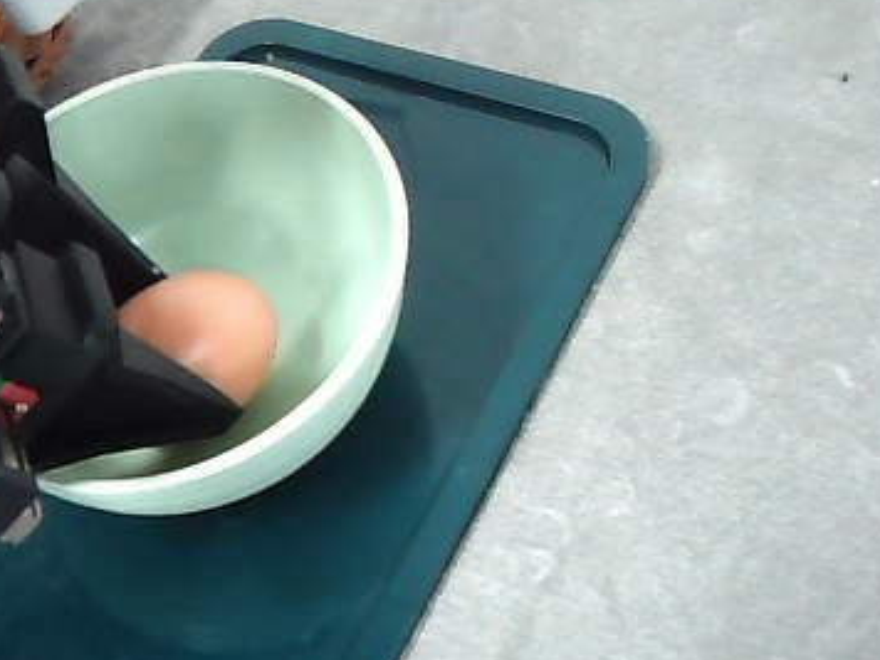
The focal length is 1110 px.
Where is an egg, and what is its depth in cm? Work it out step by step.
Pixel: (208, 317)
Endpoints: (157, 284), (273, 360)
Apparent size = √((273 − 157)² + (360 − 284)²) = 139 px
True size ≈ 3.7 cm
Depth = focal length × true size ÷ apparent size = 1110 × 3.7 ÷ 139 = 29.5 cm
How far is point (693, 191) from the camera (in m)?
0.35
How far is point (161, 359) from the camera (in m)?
0.28
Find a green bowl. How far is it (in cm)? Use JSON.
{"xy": [241, 169], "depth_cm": 33.2}
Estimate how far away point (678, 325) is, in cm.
32.8
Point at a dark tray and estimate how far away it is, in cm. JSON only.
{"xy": [245, 626], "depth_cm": 30.5}
